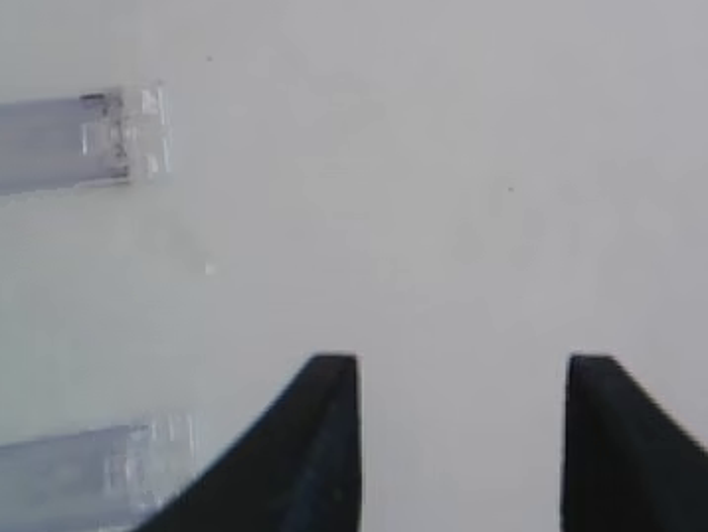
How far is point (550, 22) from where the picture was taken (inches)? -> approximately 15.9 in
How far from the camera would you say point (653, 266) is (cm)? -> approximately 38.6 cm
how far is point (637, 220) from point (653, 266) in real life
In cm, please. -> approximately 2.0 cm
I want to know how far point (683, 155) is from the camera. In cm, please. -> approximately 39.6 cm
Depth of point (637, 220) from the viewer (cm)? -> approximately 38.9 cm
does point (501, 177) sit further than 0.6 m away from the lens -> no
